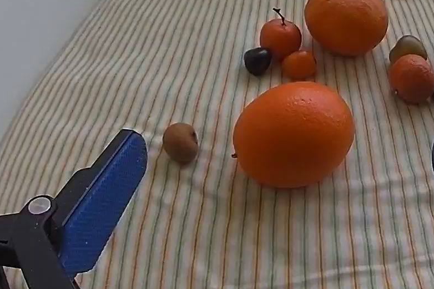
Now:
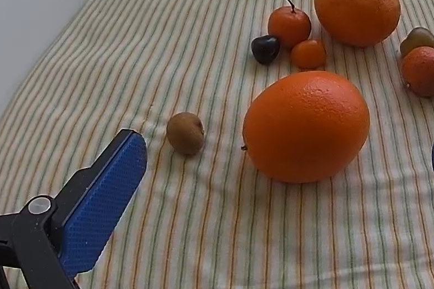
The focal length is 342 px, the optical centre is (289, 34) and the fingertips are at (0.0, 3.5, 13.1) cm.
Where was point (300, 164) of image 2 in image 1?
[288, 170]
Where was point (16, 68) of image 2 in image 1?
[21, 83]
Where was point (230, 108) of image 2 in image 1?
[223, 119]
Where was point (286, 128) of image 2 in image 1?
[274, 137]
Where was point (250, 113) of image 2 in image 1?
[240, 123]
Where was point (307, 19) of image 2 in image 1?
[298, 31]
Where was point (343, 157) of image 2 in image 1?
[328, 164]
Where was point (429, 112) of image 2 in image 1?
[417, 118]
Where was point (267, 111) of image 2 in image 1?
[255, 120]
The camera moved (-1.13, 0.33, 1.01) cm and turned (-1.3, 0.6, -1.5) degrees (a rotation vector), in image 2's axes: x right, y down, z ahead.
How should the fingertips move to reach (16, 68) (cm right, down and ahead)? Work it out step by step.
Same point in image 1: (21, 83)
Lens distortion: too large to triangulate
Depth by eye ≈ 22.4 cm
Right of the camera ≈ -23.5 cm
Down from the camera ≈ 3.0 cm
Offset = (right, down, depth) - fingertips = (-23.5, 3.0, 22.4) - (0.0, 3.5, 13.1) = (-23.5, -0.5, 9.3) cm
Between the fingers? no
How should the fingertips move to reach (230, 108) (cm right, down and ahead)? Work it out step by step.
Same point in image 1: (223, 119)
Lens distortion: too large to triangulate
Depth by eye ≈ 23.3 cm
Right of the camera ≈ -4.2 cm
Down from the camera ≈ 5.3 cm
Offset = (right, down, depth) - fingertips = (-4.2, 5.3, 23.3) - (0.0, 3.5, 13.1) = (-4.2, 1.8, 10.2) cm
Between the fingers? no
